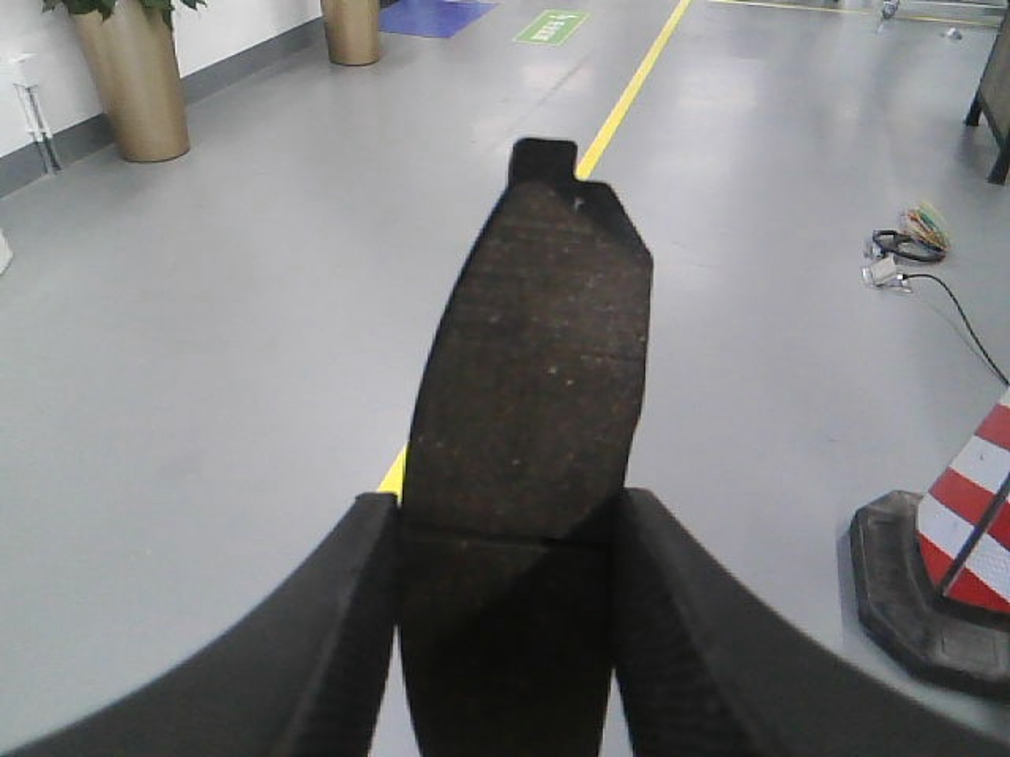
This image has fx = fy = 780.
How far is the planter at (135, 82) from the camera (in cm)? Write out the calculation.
Real span ≈ 26.7 cm
Edges: (99, 96), (176, 68)
Apparent span = sqrt((176 - 99)^2 + (96 - 68)^2) = 82 px
Distance = focal length * real span / apparent span = 780 * 26.7 / 82 = 254.0 cm
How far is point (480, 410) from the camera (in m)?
0.12
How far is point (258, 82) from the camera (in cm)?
353.5
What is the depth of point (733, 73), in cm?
371.6
